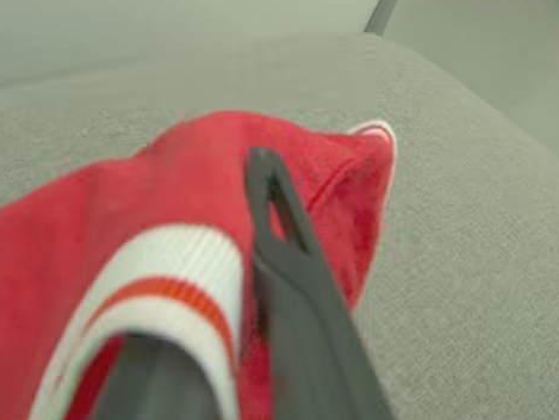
<question>What distance is the surface at (17, 174) from the camera at? [centimetres]</question>
<answer>29.6</answer>
<question>Has the surface at (480, 388) got more than 67 centimeters of space between it and the camera?</question>
<answer>nope</answer>
<question>distance from camera to the surface at (194, 88)? [centimetres]</question>
<answer>41.5</answer>
<question>Check if the surface at (142, 36) is closer to camera than the surface at (98, 110).</question>
<answer>nope</answer>
<question>97 centimeters: is the surface at (490, 202) farther than that from the camera?</question>
<answer>nope</answer>
